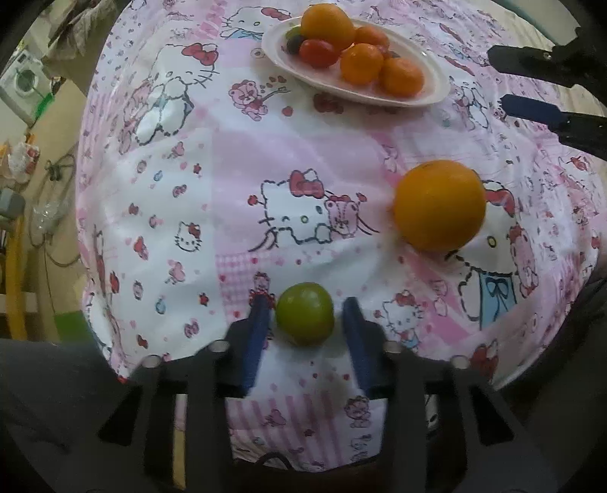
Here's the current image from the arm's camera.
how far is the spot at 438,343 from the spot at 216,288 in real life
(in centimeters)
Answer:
13.7 centimeters.
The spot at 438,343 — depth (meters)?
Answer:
0.118 meters.
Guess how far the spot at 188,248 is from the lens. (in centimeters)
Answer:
12.2 centimeters.
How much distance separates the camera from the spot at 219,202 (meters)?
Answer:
0.132 meters.
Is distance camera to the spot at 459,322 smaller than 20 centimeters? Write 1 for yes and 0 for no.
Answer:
1
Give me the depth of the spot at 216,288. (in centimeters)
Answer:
12.1 centimeters.
